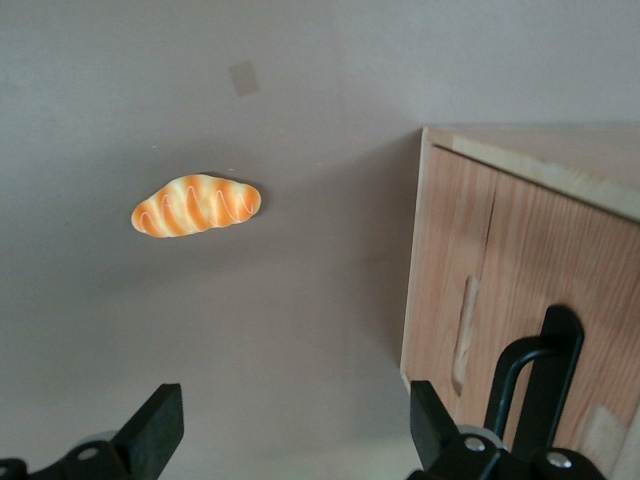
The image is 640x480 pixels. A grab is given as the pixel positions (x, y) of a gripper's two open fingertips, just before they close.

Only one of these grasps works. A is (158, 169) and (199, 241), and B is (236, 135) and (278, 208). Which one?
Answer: A

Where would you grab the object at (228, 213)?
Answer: [[186, 165], [207, 235]]

